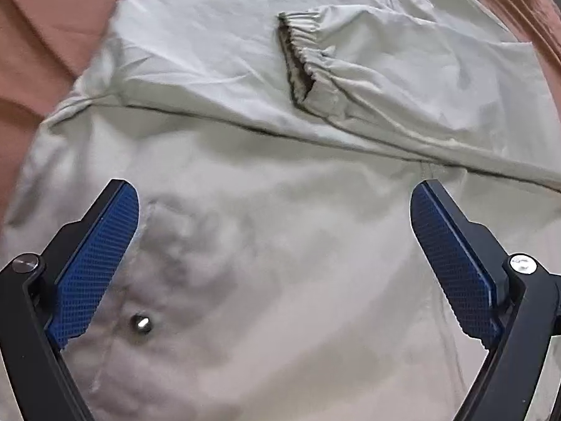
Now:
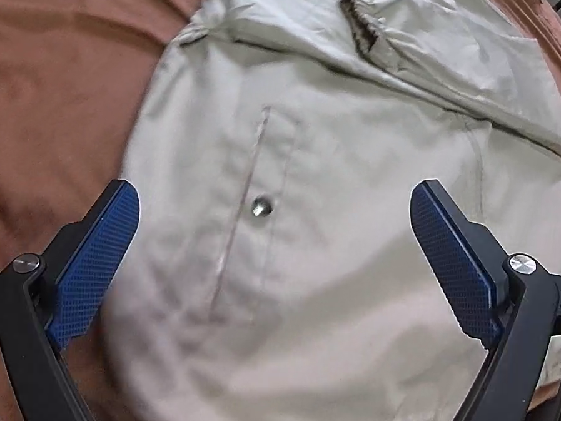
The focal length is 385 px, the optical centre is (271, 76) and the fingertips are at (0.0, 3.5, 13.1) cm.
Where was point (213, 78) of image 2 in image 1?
[95, 162]
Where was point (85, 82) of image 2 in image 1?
out of view
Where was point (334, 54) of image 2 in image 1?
[253, 112]
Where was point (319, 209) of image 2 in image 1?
[216, 322]
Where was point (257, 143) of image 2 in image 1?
[138, 247]
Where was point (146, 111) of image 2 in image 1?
[7, 218]
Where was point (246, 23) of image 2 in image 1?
[137, 85]
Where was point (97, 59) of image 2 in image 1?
out of view
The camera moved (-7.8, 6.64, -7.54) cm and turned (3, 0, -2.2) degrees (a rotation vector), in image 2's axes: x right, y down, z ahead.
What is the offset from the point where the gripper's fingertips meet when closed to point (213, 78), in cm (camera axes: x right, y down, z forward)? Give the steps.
Match in image 1: (95, 162)
Lens distortion: too large to triangulate
Depth ~ 31.5 cm
Right of the camera = (x - centre x) * depth / focal length = (213 - 271) * 31.5 / 385 = -4.7 cm
Down from the camera = (y - centre y) * depth / focal length = (78 - 76) * 31.5 / 385 = 0.2 cm
Offset = (right, down, depth) - fingertips = (-4.7, 0.2, 31.5) - (0.0, 3.5, 13.1) = (-4.7, -3.3, 18.4) cm
Between the fingers? no
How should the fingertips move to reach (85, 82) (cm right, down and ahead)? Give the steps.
Match in image 1: out of view, so can't triangulate
Depth ~ 26.9 cm
Right of the camera ~ -14.2 cm
Down from the camera ~ 0.5 cm
Offset = (right, down, depth) - fingertips = (-14.2, 0.5, 26.9) - (0.0, 3.5, 13.1) = (-14.2, -3.0, 13.8) cm
Between the fingers? no
